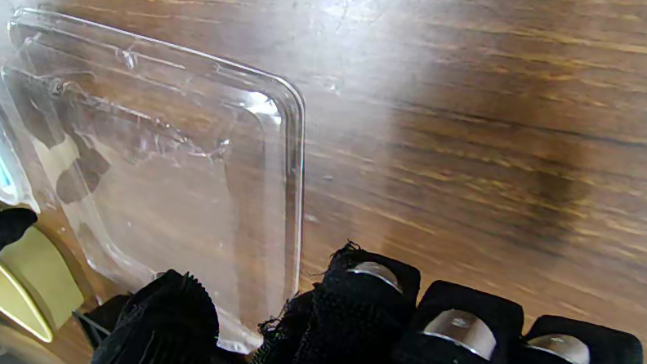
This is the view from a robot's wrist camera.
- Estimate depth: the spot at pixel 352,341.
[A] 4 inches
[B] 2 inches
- A
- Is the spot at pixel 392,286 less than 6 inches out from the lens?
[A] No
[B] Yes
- B
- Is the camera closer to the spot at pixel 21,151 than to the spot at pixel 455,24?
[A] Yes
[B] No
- B
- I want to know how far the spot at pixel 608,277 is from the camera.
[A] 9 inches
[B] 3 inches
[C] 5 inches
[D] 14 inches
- C
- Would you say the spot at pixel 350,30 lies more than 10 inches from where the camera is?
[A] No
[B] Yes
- A
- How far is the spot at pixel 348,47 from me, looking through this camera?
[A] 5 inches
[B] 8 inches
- A
